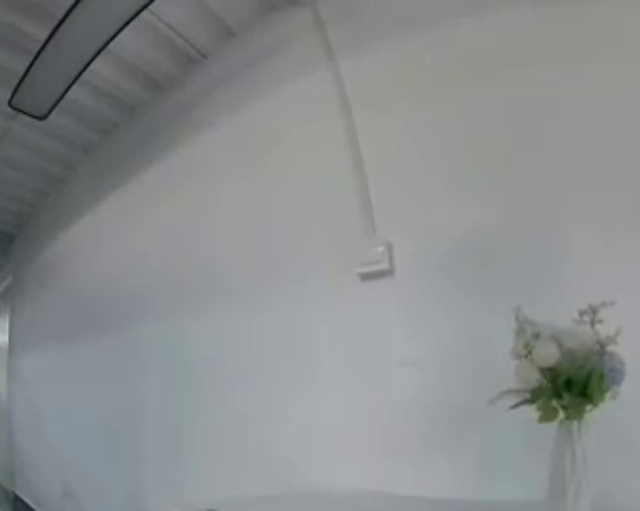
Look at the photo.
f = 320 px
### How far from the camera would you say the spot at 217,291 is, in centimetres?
102cm

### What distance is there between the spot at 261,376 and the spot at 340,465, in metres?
0.33m

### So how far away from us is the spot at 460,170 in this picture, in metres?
0.84m

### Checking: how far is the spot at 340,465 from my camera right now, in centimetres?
70cm

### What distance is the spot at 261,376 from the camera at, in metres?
0.86m

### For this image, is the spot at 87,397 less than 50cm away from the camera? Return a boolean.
False

